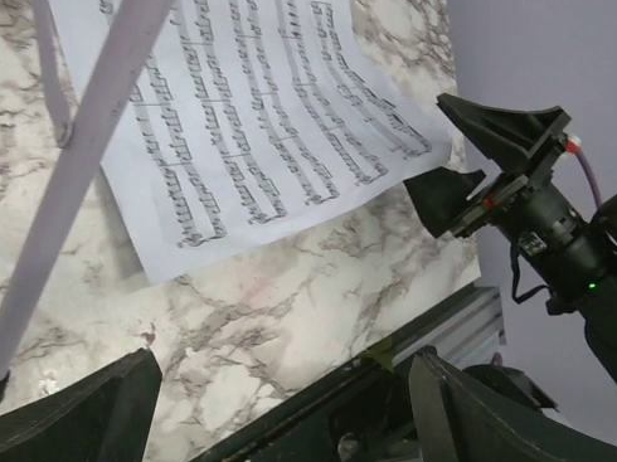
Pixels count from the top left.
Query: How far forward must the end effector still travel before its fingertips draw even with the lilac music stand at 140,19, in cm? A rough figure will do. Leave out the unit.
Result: 8
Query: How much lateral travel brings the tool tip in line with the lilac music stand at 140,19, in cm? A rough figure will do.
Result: 4 left
